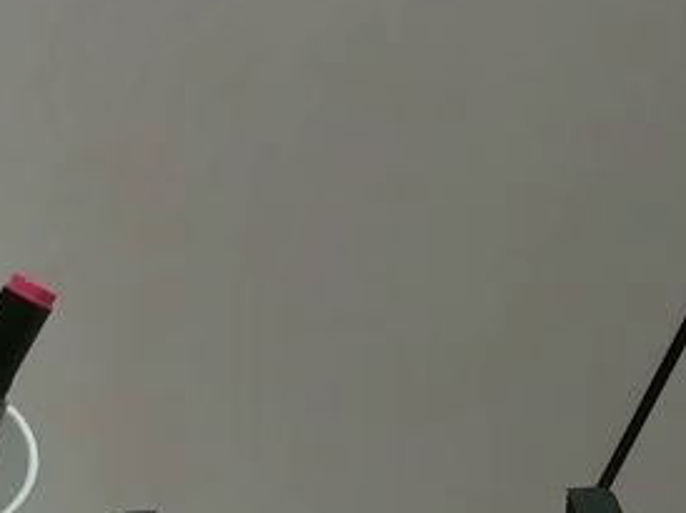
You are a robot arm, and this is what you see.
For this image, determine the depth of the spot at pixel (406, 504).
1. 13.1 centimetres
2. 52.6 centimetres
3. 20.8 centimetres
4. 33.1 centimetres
4
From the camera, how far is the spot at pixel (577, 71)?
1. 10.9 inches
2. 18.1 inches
1
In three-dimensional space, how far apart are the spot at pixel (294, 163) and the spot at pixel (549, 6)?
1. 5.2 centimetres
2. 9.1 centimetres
2
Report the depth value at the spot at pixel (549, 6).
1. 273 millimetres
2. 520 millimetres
1
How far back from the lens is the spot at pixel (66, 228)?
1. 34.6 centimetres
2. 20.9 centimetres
1
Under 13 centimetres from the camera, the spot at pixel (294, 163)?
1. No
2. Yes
1
